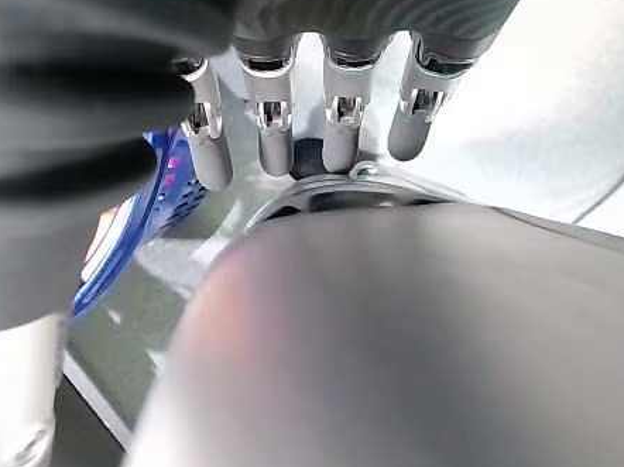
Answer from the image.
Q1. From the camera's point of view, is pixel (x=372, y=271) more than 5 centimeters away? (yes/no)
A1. yes

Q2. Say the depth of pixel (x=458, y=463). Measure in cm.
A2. 6.1 centimeters

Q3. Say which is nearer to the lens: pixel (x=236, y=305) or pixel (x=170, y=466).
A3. pixel (x=170, y=466)

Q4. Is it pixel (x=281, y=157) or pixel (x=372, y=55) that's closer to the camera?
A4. pixel (x=372, y=55)

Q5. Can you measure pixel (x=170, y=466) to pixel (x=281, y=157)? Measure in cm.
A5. 13.0 centimeters

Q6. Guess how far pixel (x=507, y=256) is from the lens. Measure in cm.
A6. 11.2 centimeters

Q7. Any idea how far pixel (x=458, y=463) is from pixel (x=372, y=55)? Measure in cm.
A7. 10.3 centimeters

